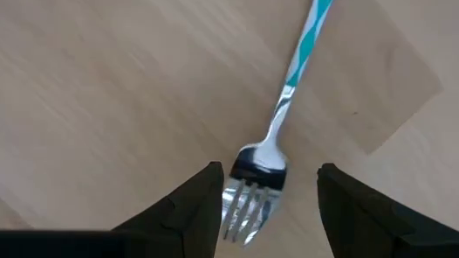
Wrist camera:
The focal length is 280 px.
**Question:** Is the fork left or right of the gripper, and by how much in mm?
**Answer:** Just about 6 millimeters left.

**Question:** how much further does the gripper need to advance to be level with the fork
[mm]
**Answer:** About 10 millimeters along the axis.

